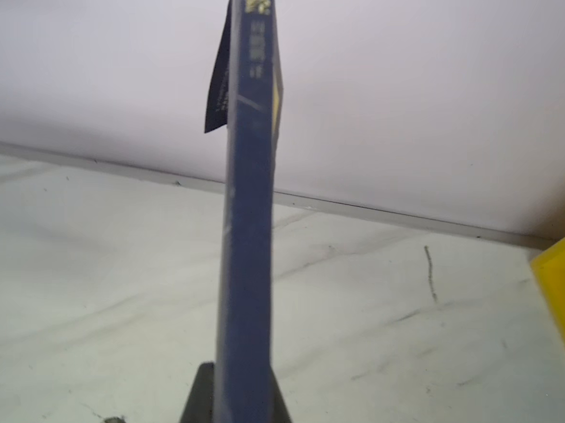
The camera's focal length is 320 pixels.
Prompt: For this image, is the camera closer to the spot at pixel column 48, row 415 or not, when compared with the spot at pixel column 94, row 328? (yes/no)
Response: yes

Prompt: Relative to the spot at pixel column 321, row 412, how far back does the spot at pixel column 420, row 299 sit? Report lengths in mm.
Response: 81mm

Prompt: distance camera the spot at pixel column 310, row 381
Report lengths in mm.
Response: 338mm

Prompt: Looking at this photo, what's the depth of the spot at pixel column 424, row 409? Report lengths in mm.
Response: 342mm

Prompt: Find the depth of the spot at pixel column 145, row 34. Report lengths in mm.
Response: 317mm

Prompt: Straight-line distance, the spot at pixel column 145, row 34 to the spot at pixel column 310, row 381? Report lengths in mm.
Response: 375mm

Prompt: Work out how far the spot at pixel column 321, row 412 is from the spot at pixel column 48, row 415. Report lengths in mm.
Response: 255mm

